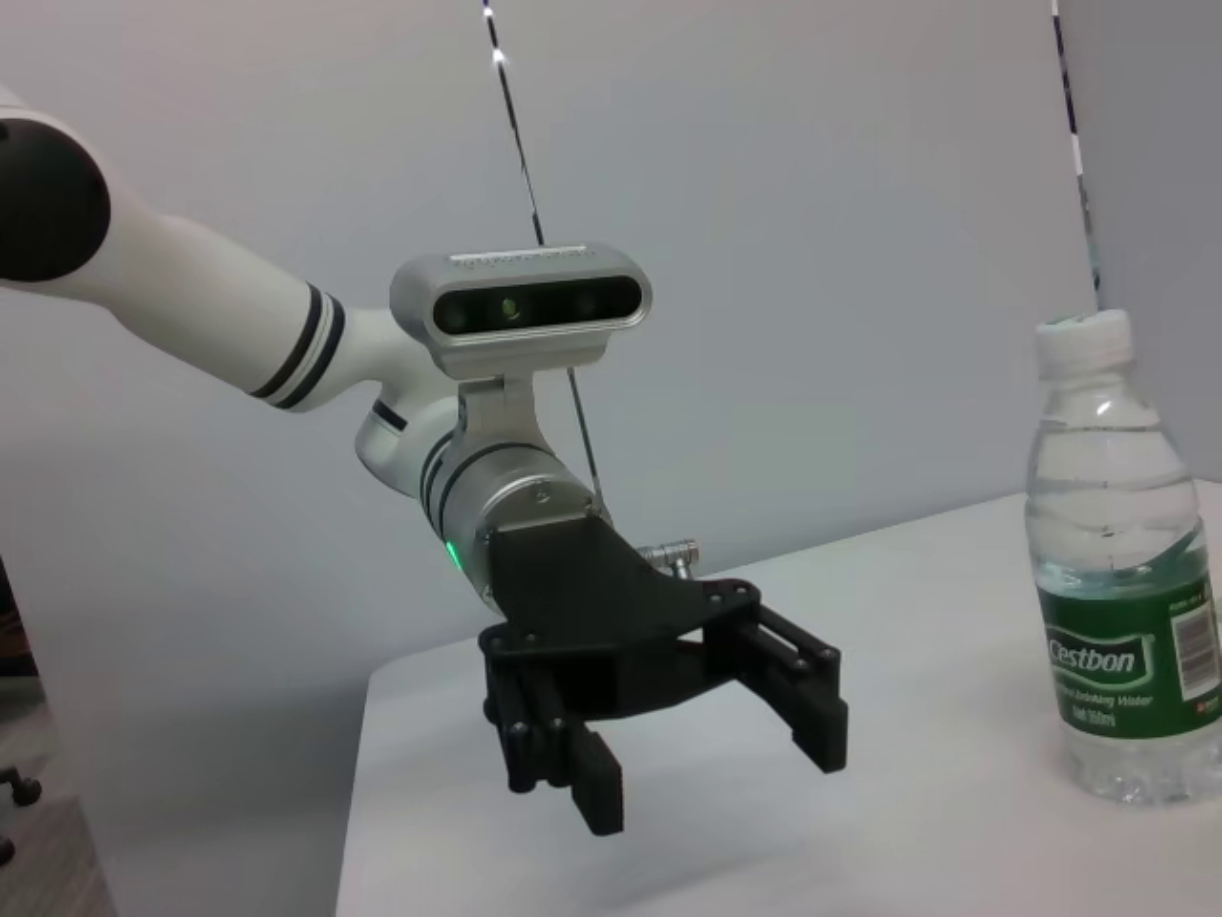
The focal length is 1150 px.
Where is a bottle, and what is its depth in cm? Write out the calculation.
Pixel: (1117, 595)
Edges: (1076, 319), (1164, 802)
Size in the image = √((1164 - 1076)² + (802 - 319)²) = 491 px
Physical size ≈ 17.6 cm
Depth = focal length × physical size / size in the image = 1150 × 17.6 / 491 = 41.2 cm
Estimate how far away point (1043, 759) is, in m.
0.477
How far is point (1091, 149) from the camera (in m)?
0.861
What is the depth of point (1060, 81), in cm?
86.5
